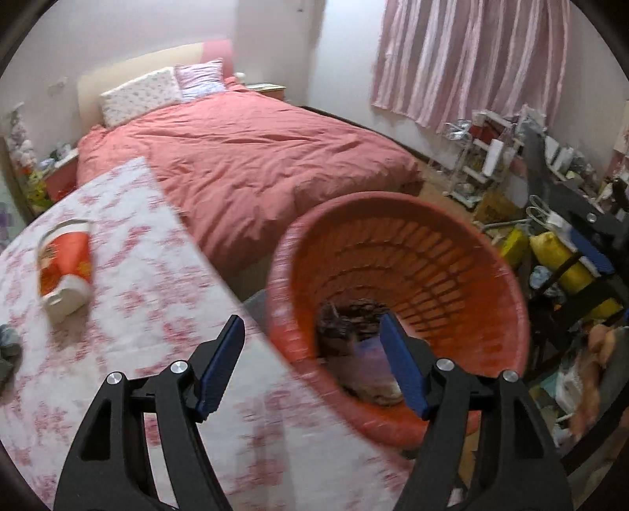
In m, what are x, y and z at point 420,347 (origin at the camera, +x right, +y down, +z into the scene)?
(0.042, 0.036, 0.084)

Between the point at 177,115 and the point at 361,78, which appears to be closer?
the point at 177,115

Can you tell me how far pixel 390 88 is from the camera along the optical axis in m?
1.854

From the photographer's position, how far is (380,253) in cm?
34.8

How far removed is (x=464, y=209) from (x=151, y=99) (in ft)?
8.607

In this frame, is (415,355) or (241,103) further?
(241,103)

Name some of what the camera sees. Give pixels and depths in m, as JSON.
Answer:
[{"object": "orange slatted trash basket", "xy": [440, 252], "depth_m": 0.307}, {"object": "floral tablecloth", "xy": [130, 313], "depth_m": 0.145}]

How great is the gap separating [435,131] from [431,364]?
2337mm

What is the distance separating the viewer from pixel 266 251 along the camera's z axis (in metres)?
0.636

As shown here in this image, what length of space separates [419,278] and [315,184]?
18.58 inches

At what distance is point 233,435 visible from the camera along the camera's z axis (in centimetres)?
10.6

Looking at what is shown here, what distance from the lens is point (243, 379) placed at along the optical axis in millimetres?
131

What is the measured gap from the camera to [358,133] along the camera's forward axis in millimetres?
1065

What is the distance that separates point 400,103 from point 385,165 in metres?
1.571

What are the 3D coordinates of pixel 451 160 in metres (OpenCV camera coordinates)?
(1.264, -0.880, 1.834)

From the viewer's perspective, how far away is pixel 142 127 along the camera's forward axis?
3.722 feet

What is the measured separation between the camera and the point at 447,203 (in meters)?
1.630

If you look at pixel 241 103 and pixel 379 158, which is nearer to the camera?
pixel 379 158
